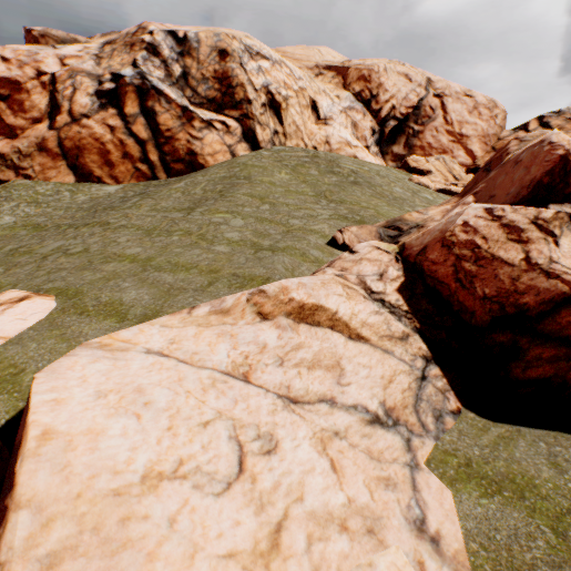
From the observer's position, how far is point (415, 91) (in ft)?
159

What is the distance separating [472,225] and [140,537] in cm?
984

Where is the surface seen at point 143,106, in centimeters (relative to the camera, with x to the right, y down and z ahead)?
(-1177, -1496, 2928)

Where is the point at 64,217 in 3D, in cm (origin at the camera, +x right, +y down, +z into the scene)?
(-1414, -444, 2338)

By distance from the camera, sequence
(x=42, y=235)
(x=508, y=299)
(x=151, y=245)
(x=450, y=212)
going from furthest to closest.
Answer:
(x=42, y=235) > (x=151, y=245) > (x=450, y=212) > (x=508, y=299)

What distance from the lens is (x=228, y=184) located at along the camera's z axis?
2426cm

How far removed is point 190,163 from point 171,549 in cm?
3065

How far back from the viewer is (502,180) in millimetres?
12238

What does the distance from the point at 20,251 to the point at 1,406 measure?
13.2m

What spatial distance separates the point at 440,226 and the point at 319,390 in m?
6.43

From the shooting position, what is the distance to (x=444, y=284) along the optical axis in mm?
9924

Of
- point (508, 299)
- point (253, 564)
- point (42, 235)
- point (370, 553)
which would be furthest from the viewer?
point (42, 235)

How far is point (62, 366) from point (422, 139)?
55.6 metres

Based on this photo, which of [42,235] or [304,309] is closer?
[304,309]

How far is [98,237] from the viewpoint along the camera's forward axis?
1746 cm

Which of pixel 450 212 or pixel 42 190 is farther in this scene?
pixel 42 190

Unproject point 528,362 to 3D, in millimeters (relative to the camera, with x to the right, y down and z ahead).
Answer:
(5886, 1830, 8423)

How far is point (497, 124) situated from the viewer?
5222cm

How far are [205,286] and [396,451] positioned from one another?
7.44 meters

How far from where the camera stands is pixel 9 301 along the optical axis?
11.0m

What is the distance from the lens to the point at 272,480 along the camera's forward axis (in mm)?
6012

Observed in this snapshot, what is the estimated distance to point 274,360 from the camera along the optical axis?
325 inches

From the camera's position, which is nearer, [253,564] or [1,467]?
[253,564]
